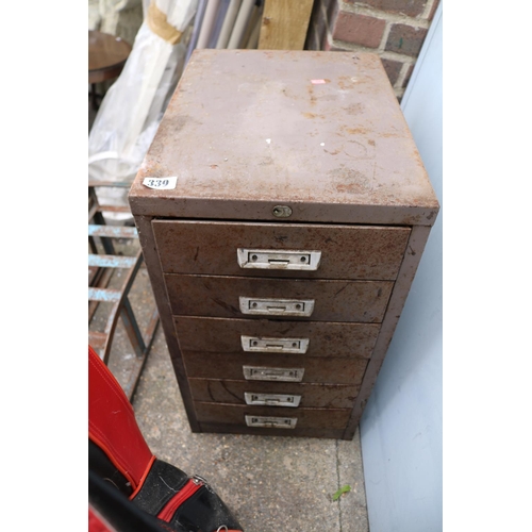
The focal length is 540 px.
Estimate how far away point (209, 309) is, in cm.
77.2
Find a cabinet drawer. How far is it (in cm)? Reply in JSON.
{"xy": [280, 239], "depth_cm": 67.3}
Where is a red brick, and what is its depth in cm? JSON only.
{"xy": [359, 29], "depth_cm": 97.6}
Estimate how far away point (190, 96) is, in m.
0.79
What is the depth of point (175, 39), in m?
1.27
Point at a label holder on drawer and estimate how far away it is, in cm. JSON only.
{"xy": [278, 259], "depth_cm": 68.9}
